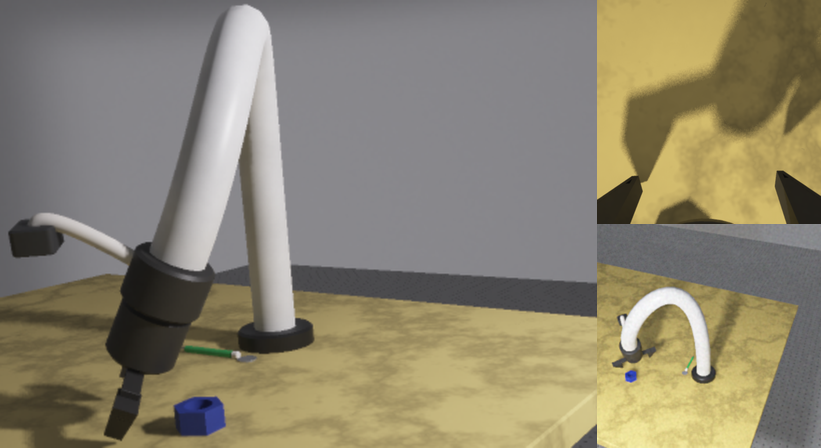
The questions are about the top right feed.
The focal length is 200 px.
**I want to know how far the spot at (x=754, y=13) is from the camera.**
6.6 in

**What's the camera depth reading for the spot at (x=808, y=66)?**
6.8 in

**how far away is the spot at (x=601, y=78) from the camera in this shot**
6.0 in

